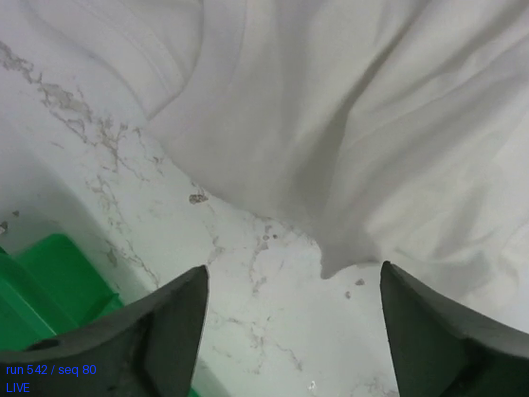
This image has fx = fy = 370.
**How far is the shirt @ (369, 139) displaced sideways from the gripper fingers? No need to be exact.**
Just about 4 centimetres to the right.

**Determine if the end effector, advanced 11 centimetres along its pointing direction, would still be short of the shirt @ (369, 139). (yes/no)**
no

